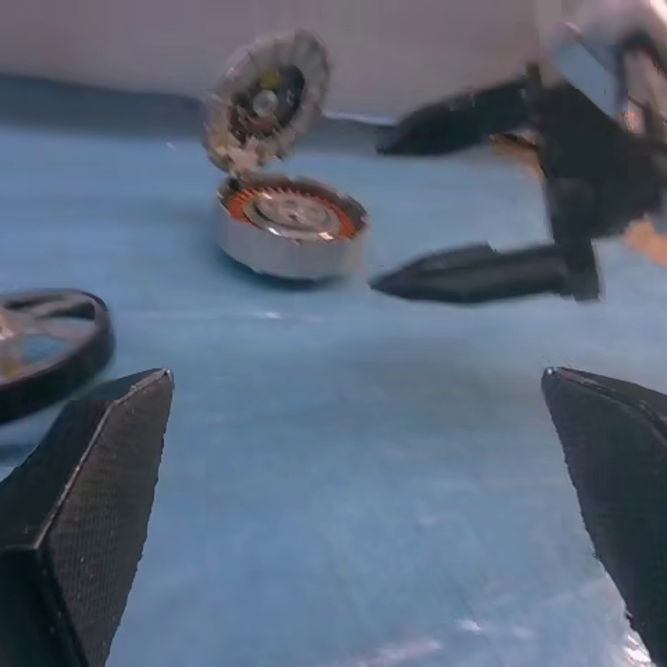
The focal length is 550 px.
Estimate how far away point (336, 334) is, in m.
0.29
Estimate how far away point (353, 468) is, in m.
0.22
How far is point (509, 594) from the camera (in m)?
0.19
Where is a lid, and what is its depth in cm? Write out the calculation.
Location: (268, 97)
Edges: (216, 165), (312, 35)
Apparent span = √((312 - 216)² + (165 - 35)²) = 162 px
Actual span ≈ 9.0 cm
Distance from the camera = focal length · actual span / apparent span = 550 · 9.0 / 162 = 30.6 cm
